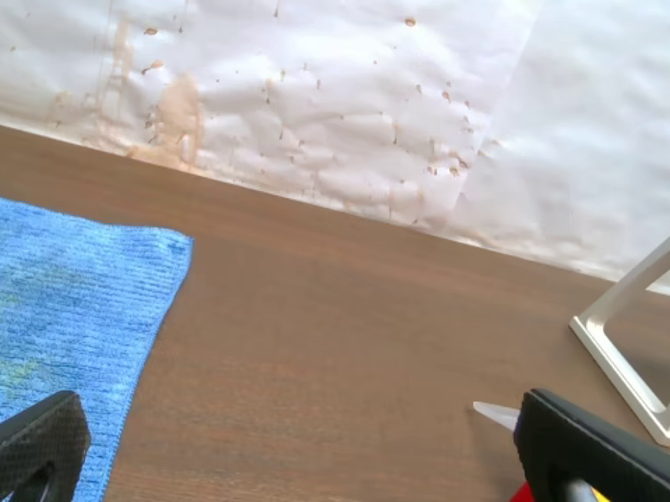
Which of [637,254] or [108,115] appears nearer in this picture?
[108,115]

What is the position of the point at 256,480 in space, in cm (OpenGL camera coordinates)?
(-4.7, -13.6, -26.3)

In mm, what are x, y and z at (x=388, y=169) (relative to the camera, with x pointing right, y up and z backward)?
(72, 111, -628)

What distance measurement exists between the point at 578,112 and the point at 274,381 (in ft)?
1.76

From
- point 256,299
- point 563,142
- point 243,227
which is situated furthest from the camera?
point 563,142

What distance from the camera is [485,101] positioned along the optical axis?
0.60 metres

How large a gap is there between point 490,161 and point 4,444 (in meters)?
0.65

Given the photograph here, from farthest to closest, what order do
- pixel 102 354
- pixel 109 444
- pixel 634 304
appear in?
1. pixel 634 304
2. pixel 102 354
3. pixel 109 444

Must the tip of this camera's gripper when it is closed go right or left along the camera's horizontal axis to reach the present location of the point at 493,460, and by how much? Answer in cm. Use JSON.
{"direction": "right", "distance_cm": 12.3}

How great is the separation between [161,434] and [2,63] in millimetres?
529

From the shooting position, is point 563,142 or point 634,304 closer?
point 563,142

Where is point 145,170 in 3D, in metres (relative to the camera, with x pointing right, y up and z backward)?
(-0.244, 0.103, -0.561)

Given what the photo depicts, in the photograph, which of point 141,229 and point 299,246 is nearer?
point 141,229

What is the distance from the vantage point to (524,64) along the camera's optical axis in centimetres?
58.4

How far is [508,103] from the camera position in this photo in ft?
1.98

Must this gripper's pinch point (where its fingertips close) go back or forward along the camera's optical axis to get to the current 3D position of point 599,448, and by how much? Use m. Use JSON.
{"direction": "back", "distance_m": 0.023}

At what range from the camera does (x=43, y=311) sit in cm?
31.0

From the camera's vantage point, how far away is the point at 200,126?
0.58 metres

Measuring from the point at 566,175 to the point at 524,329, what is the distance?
0.26 metres

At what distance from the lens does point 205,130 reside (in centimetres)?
58.2

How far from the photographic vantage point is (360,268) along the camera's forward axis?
1.717ft

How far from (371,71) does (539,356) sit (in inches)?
14.90

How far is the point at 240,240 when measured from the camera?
0.49 meters

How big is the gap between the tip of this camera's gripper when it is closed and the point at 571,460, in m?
0.05

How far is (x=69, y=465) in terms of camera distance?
89 millimetres

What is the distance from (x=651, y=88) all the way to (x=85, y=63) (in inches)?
28.18

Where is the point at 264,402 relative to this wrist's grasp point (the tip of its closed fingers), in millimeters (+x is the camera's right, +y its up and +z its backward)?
(-41, -70, -218)
